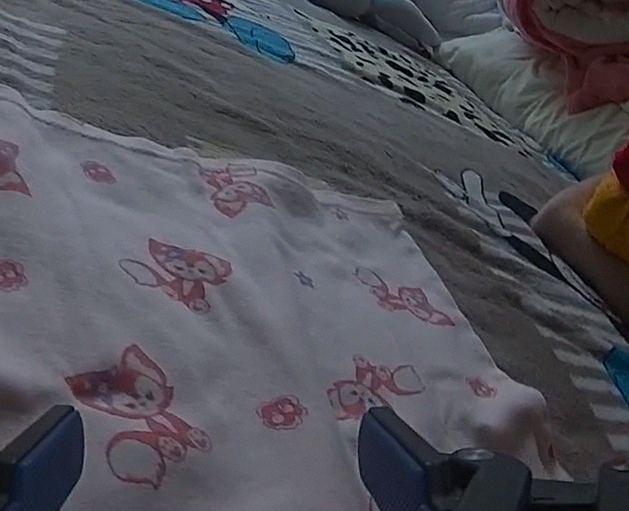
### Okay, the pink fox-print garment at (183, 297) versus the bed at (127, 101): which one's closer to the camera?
The pink fox-print garment is nearer.

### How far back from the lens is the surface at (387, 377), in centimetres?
About 27.6 centimetres from the camera.

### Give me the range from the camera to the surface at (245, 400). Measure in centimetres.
About 22.1 centimetres from the camera.

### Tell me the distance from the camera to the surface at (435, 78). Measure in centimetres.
Maybe 98.7 centimetres.

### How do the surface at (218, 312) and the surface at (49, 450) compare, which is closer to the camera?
Should be the surface at (49, 450).

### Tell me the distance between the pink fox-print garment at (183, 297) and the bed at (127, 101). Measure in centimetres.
roughly 17.3 centimetres

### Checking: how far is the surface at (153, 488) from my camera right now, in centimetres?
Maybe 17.1 centimetres.

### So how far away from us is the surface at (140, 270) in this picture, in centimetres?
Around 24.8 centimetres.

